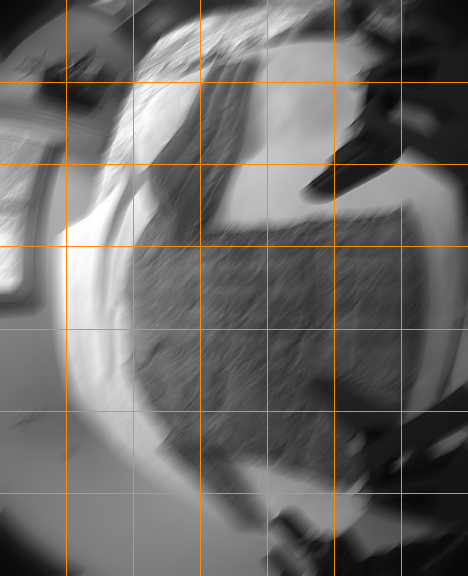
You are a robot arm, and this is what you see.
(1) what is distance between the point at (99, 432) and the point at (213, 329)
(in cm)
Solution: Somewhere around 172.4 cm.
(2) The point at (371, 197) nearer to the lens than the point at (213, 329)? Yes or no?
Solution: yes
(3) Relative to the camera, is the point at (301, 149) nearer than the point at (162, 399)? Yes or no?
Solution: yes
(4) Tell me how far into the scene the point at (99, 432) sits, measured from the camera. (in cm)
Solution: Somewhere near 116.5 cm.
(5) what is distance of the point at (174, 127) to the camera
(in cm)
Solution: 38.1 cm or so.
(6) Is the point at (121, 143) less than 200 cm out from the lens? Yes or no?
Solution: yes
